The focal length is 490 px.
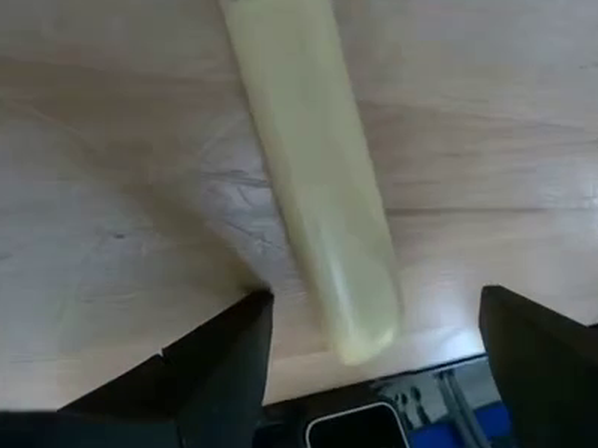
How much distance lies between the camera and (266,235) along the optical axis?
0.096 metres

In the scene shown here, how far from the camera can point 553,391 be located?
0.243 ft

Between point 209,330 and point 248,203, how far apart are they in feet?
0.075

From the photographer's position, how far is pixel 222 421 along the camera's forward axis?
76mm

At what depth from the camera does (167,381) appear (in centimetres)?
6.6

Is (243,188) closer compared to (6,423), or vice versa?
(6,423)

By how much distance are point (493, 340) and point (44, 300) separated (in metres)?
0.086

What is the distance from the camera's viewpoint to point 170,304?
0.104m

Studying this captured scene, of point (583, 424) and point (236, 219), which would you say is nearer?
point (583, 424)

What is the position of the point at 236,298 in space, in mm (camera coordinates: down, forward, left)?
(17, 110, 14)

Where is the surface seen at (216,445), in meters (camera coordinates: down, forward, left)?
(0.033, 0.074, 0.012)

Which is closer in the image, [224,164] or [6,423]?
[6,423]

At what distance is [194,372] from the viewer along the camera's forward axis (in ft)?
0.227

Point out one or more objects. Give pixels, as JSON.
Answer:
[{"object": "pale yellow handle", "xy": [309, 183]}]

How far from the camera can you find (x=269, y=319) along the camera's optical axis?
4.14 inches

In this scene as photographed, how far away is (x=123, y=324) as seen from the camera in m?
0.104

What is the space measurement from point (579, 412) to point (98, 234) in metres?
0.079
